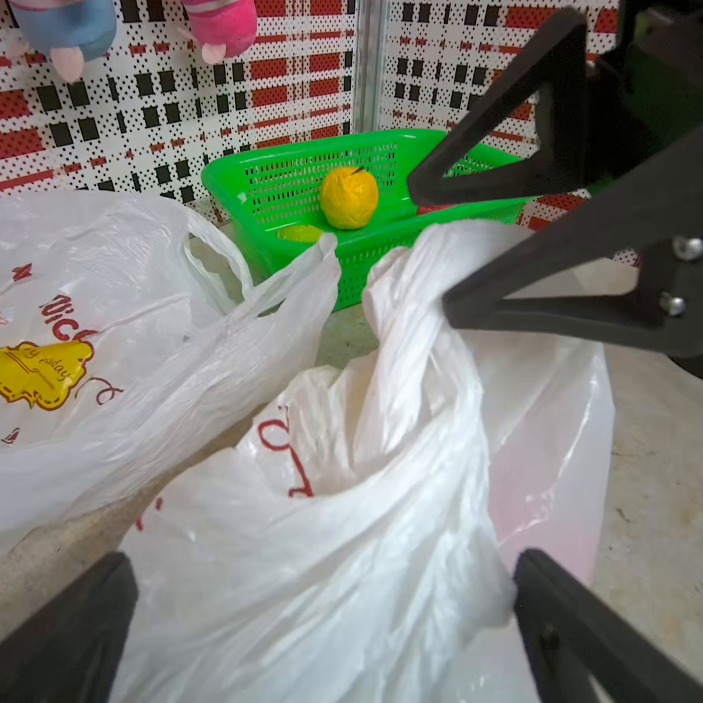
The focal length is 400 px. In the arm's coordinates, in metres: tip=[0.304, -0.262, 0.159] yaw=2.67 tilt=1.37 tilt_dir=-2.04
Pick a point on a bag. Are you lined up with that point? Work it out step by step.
Bag: at (316, 558)
Where the gripper would land if lowered straight down: (320, 578)
Offset right in the picture ≈ -0.001 m
Offset up in the picture ≈ 0.005 m
Picture right, in the arm's axes = (cos(yaw), sin(yaw)) = (cos(2.67), sin(2.67)) = (-0.891, 0.454)
Picture up, in the arm's axes = (-sin(yaw), cos(yaw)) = (-0.454, -0.891)
Move = offset right × picture right + offset up × picture up = -0.001 × (-0.891, 0.454) + 0.005 × (-0.454, -0.891) = (-0.001, -0.005) m
Target = tip + move = (0.304, -0.262) + (-0.001, -0.005) = (0.303, -0.267) m
Distance to move = √((-0.001)² + (-0.005)²) = 0.005 m
Lined up (within 0.02 m)? 0.005 < 0.02, so yes
